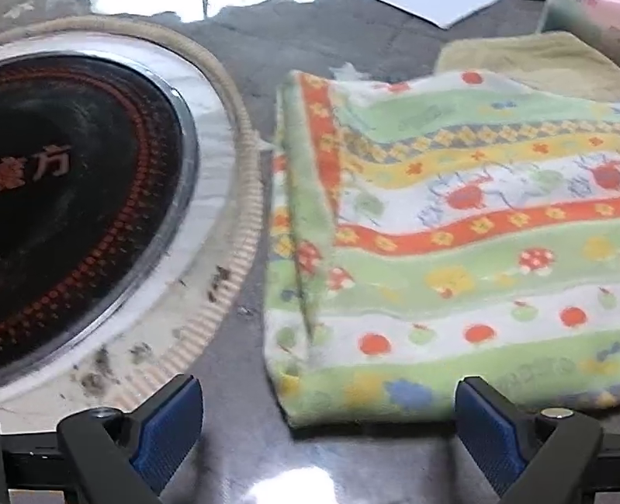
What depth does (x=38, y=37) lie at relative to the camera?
1.092 feet

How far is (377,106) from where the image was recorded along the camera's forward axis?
23.1 centimetres

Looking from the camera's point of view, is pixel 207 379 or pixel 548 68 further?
pixel 548 68

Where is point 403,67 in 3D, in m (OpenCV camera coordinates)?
(0.050, -0.100, 0.299)

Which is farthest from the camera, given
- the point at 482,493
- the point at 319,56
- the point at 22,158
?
the point at 319,56

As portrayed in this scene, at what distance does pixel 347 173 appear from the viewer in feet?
0.669

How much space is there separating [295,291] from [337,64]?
0.157 m

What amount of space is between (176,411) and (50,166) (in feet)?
0.599

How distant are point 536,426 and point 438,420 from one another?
64 millimetres

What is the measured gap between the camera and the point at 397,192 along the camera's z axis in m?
0.213

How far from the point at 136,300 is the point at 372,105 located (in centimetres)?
12.1

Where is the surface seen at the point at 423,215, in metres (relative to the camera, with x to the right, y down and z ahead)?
(0.041, -0.013, 0.205)

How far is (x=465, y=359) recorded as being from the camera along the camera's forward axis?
0.162m

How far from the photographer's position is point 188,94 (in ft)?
0.940

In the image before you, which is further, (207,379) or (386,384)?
(207,379)

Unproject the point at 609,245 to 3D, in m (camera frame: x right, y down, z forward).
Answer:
(0.107, -0.002, 0.187)

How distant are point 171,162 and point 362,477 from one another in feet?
0.529

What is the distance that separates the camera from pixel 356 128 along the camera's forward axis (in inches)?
8.69

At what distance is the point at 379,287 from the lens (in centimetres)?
18.0

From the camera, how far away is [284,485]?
160mm

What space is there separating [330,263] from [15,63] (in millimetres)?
260

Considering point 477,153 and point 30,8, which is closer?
point 477,153

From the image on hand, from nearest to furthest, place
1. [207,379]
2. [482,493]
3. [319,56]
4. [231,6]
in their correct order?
[482,493], [207,379], [319,56], [231,6]
